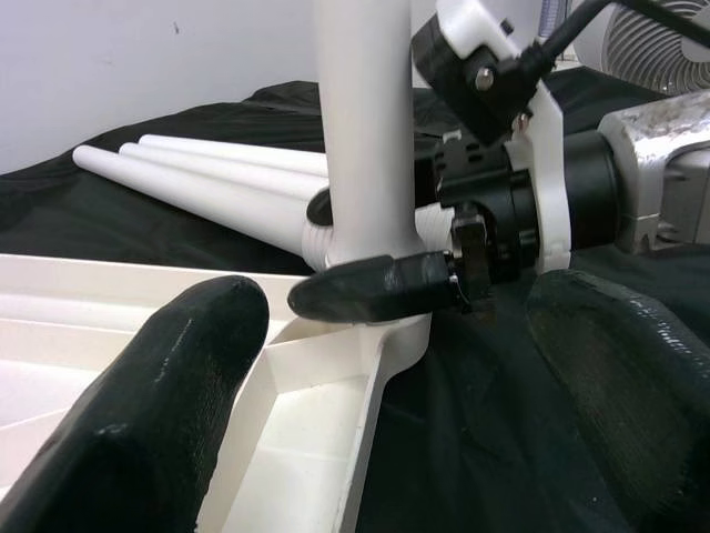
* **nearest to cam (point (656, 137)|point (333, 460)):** point (656, 137)
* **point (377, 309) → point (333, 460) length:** 64 mm
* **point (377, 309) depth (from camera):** 177 mm
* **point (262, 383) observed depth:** 191 mm
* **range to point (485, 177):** 167 mm
